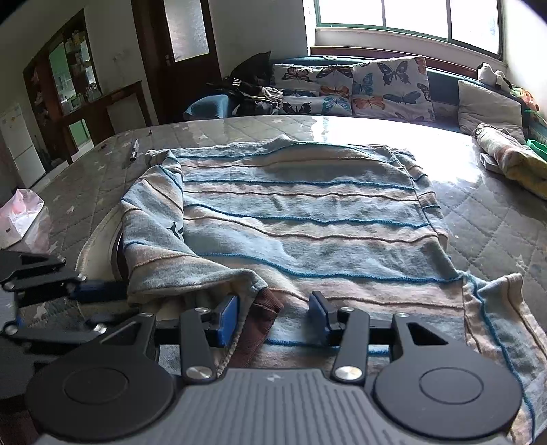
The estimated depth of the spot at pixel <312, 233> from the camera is 8.6 inches.
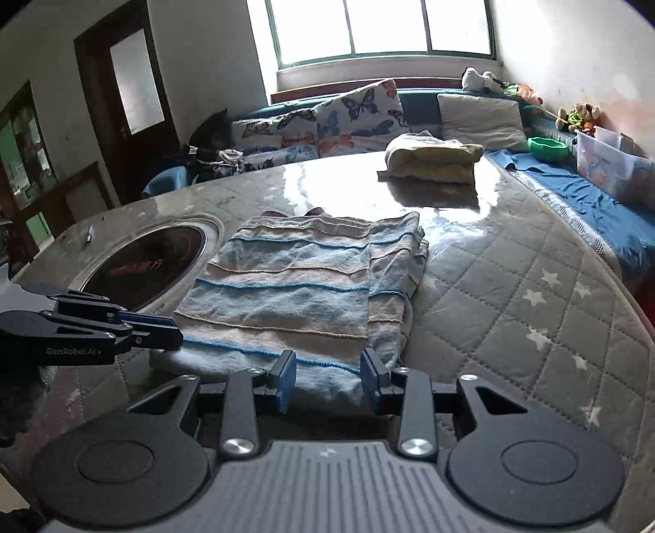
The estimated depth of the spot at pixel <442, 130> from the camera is 67.5 inches.
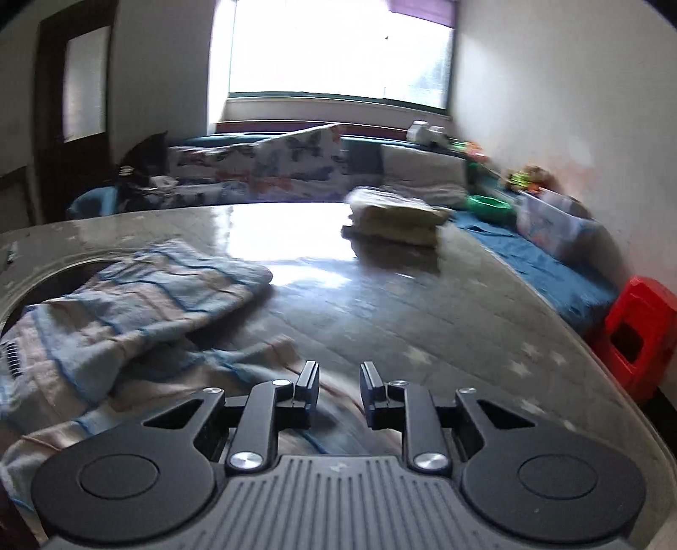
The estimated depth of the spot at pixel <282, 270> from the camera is 14.2 inches.
